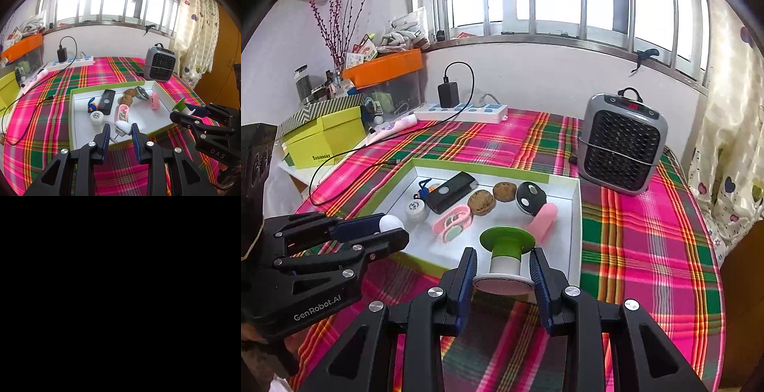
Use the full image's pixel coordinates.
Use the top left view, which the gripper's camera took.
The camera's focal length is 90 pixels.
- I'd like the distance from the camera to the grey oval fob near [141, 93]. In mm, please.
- 235 millimetres.
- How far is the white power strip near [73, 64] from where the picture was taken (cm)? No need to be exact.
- 35 centimetres.
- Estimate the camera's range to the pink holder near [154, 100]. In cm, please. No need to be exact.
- 22 centimetres.
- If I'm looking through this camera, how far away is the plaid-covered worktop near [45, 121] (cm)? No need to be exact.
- 17 centimetres.
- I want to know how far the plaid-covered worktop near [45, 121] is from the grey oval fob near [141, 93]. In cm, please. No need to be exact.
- 25 centimetres.
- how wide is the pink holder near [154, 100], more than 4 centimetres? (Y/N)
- N.
